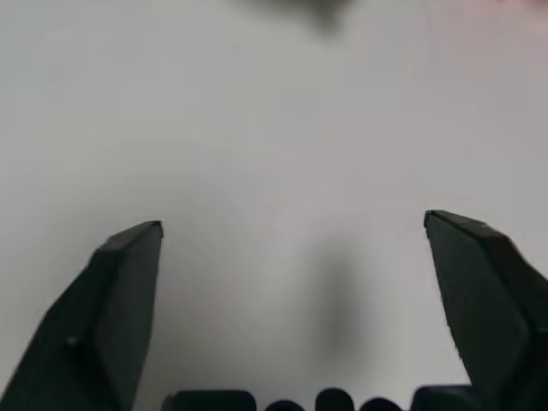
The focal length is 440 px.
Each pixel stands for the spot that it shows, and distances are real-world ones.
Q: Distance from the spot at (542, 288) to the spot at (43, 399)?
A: Approximately 8.6 cm.
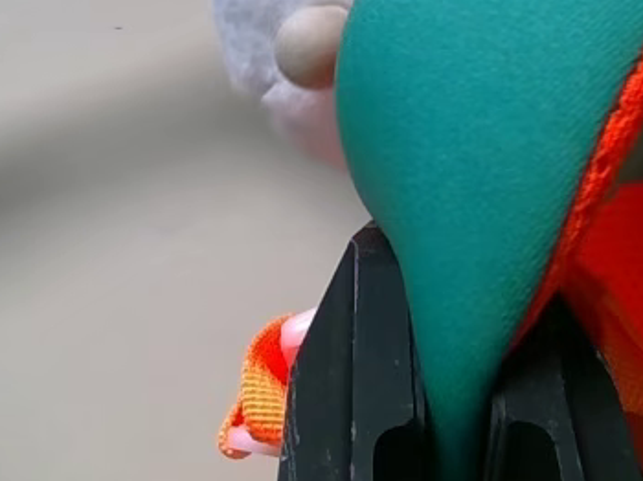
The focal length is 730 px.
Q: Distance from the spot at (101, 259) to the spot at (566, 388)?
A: Approximately 31.5 cm.
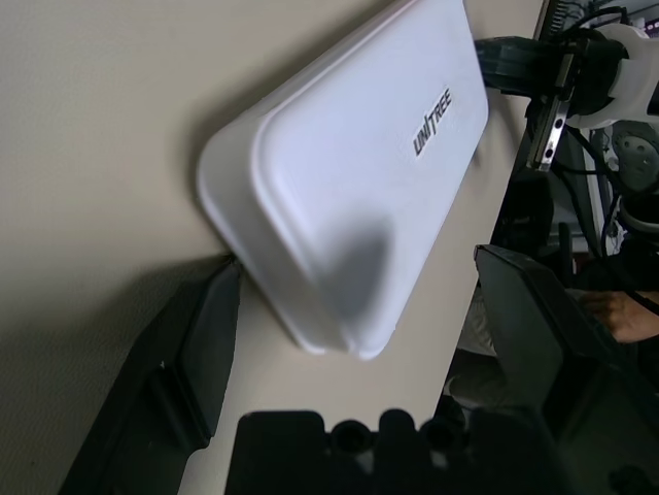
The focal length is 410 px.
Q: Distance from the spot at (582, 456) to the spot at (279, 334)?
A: Approximately 9.3 cm.
